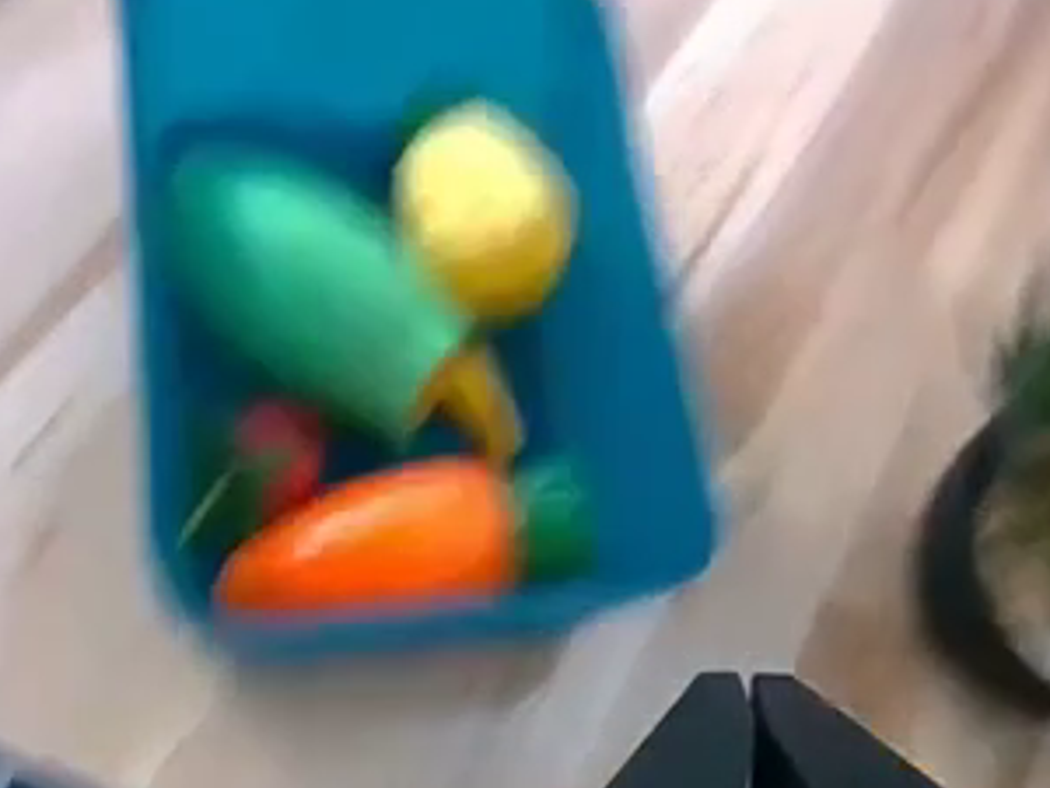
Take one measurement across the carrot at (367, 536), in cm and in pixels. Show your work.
Actual size ≈ 8.5 cm
Edge pixels: (235, 549), (583, 515)
Size in pixels = √((583 - 235)² + (549 - 515)²) = 350 px
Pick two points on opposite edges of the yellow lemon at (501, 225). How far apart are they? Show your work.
Actual size ≈ 5.5 cm
Edge pixels: (414, 138), (558, 281)
Size in pixels = √((558 - 414)² + (281 - 138)²) = 203 px
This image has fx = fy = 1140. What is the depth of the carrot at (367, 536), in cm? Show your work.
Depth = focal length · actual size / size in pixels = 1140 · 8.5 / 350 = 27.7 cm
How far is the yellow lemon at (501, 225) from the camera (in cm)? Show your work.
Depth = focal length · actual size / size in pixels = 1140 · 5.5 / 203 = 30.9 cm
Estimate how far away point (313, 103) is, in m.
0.339
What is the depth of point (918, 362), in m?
0.404
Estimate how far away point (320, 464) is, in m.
0.301
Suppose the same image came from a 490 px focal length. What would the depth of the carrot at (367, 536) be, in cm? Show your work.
Depth = focal length · actual size / size in pixels = 490 · 8.5 / 350 = 11.9 cm
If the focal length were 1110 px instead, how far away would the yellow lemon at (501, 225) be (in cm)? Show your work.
Depth = focal length · actual size / size in pixels = 1110 · 5.5 / 203 = 30.1 cm
